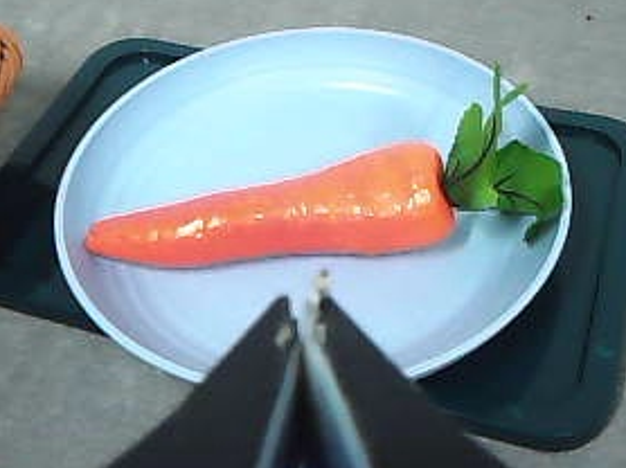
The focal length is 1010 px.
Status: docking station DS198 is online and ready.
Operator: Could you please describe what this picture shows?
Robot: A shiny orange carrot with green leaves lies on a light blue plate over a dark tray, with a gripper's dark jaws in the foreground.
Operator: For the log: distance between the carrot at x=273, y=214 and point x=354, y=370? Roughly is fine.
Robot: Taking depth into account, the carrot at x=273, y=214 and point x=354, y=370 are 0.27m apart.
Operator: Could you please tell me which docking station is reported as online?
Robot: DS198
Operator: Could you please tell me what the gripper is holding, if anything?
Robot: Nothing
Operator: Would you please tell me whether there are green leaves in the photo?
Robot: Yes, there are green leaves in the photo.
